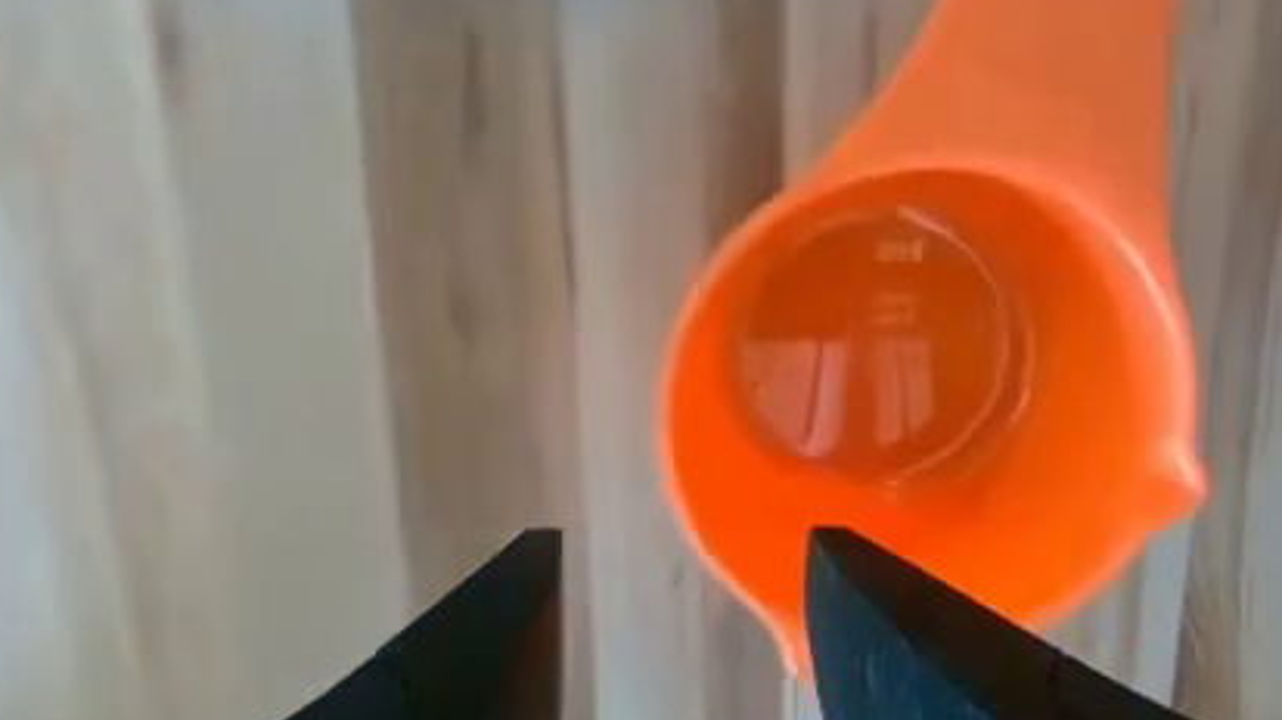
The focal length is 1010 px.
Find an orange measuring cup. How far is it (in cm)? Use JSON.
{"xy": [932, 383], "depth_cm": 21.3}
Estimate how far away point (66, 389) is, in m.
0.235
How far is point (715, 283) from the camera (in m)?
0.162
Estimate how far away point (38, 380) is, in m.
0.235
